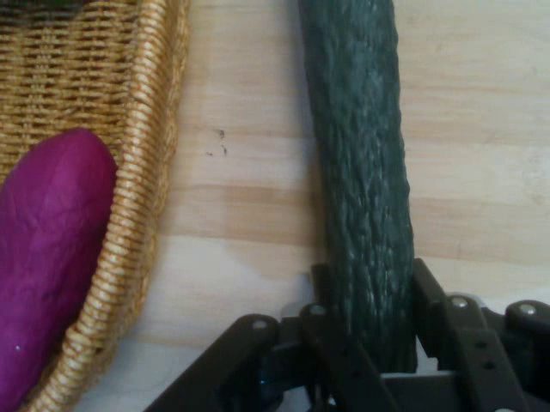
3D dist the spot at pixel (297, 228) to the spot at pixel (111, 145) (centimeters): 9.6
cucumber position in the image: (360, 171)
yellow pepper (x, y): Yellow pepper not found
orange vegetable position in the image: Not in this picture
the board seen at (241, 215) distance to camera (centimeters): 22.7
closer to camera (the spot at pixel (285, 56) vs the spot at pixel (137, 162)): spot at pixel (137, 162)
